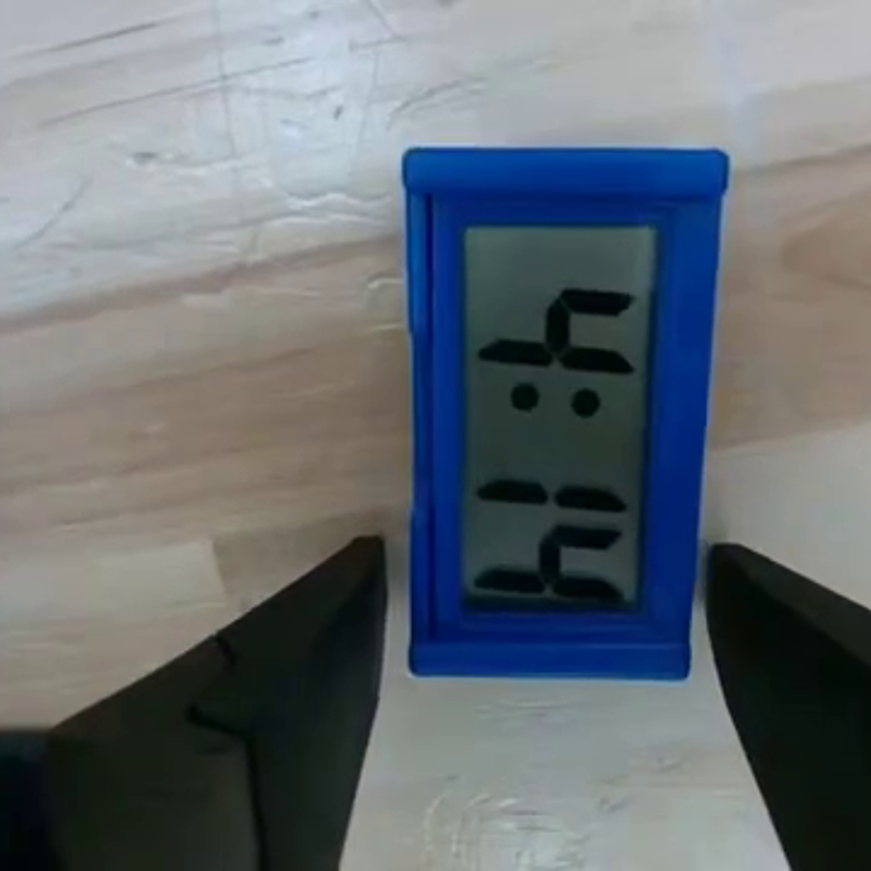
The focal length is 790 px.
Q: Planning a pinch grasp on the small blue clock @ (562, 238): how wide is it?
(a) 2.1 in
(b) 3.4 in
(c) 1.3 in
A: c
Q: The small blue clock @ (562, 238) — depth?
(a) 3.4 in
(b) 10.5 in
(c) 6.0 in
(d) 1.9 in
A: a
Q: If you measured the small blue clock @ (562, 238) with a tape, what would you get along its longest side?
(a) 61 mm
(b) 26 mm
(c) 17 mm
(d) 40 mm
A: a
